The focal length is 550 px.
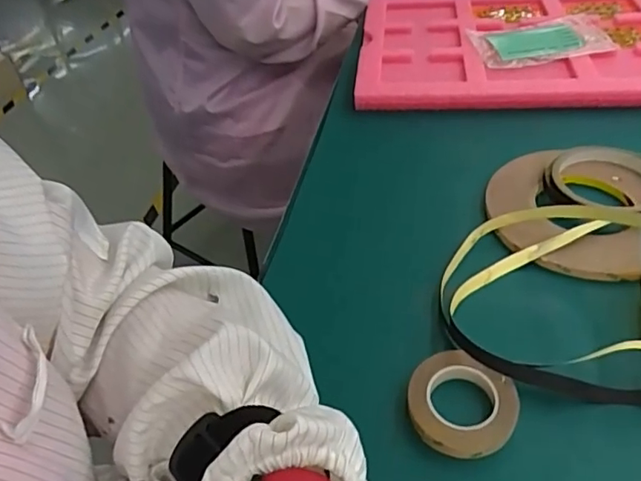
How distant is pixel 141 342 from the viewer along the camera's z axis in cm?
30.5

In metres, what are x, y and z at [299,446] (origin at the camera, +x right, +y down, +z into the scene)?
(-0.009, 0.087, 0.233)

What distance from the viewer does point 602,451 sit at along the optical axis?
308mm

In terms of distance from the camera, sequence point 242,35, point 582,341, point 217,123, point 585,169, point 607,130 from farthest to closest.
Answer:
point 217,123 > point 242,35 > point 607,130 > point 585,169 > point 582,341

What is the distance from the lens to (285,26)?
786 millimetres

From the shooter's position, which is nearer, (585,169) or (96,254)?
(96,254)

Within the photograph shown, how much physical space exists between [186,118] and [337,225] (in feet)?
1.359

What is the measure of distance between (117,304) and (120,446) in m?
0.086

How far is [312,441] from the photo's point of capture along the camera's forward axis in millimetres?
233

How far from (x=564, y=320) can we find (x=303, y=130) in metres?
0.617

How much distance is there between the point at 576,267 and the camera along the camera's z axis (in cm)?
39.4

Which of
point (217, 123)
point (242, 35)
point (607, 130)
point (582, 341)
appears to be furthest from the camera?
point (217, 123)

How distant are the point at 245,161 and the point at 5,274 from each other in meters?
0.724

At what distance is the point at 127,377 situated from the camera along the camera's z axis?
0.974 feet

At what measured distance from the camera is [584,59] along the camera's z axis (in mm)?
578

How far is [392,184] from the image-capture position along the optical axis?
0.589 metres

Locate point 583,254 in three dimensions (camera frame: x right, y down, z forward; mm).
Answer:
(193, 10, 399)

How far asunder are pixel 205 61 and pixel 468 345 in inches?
29.05

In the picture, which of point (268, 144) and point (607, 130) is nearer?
point (607, 130)

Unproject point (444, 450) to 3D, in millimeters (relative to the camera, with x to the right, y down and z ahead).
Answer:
(69, 118, 309)

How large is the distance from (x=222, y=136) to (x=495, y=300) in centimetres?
65.4

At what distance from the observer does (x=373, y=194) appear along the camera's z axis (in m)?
0.609
